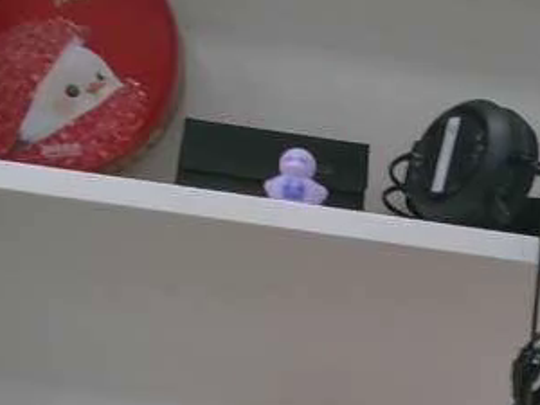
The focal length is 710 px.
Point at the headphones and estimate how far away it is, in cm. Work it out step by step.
Position in the image: (472, 168)
Edge pixels: (493, 228), (512, 111)
Span in pixels = sqrt((512 - 493)^2 + (228 - 111)^2) = 119 px
Real span ≈ 8.4 cm
Depth = focal length * real span / span in pixels = 710 * 8.4 / 119 = 50.1 cm
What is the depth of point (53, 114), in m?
0.585
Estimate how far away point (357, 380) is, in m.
0.699
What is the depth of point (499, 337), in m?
0.707
